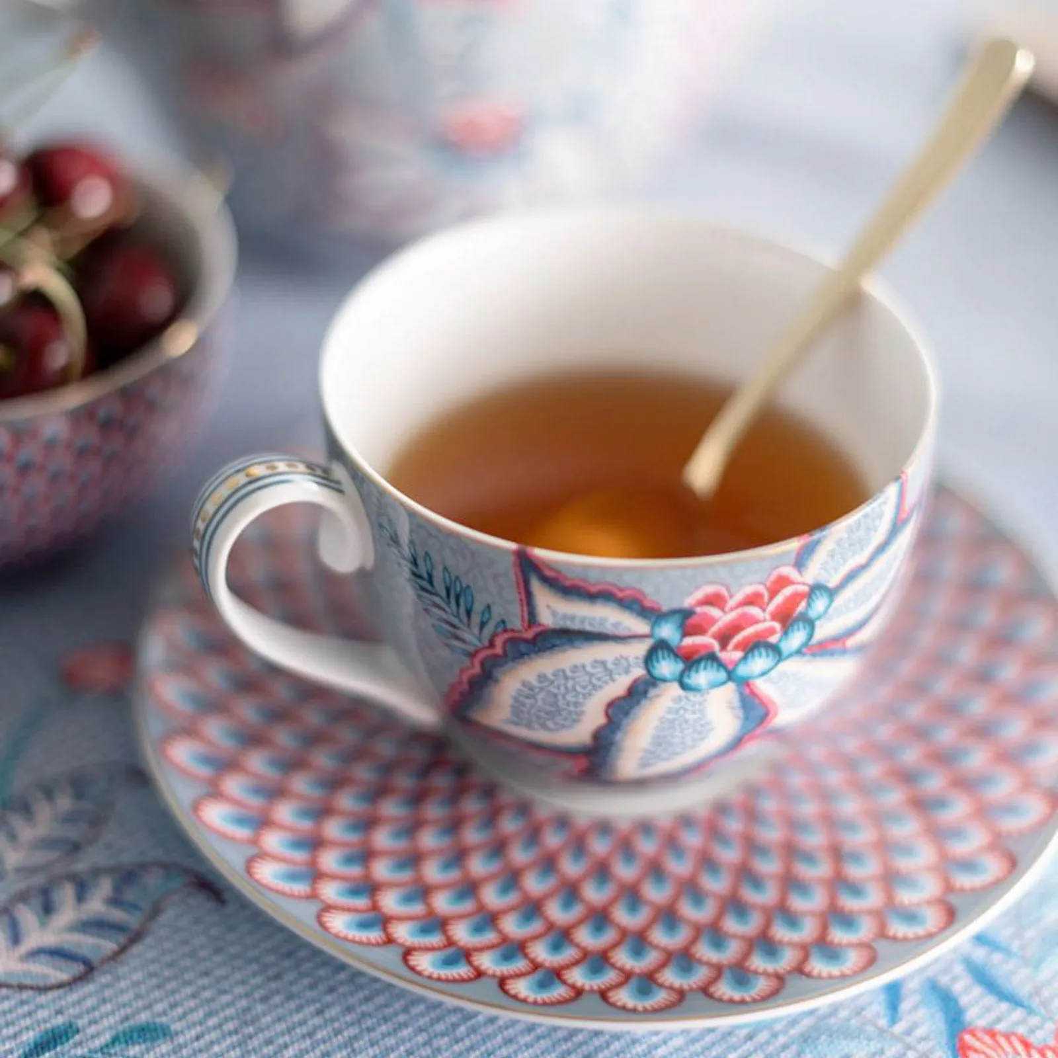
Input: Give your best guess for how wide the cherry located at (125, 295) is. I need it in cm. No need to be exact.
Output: 2 centimeters
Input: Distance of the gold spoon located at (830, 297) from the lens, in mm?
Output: 318 millimeters
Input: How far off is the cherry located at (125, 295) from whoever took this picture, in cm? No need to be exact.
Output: 34 centimeters
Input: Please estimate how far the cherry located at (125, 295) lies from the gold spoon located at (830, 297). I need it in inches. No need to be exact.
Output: 5 inches
